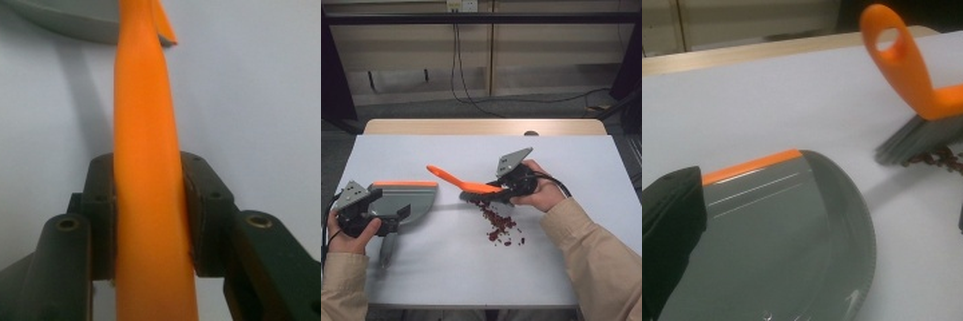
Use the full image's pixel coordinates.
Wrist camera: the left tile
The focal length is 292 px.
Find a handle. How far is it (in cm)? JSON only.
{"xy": [147, 166], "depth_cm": 8.8}
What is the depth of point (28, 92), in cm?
19.0
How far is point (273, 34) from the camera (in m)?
0.242
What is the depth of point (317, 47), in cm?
23.8
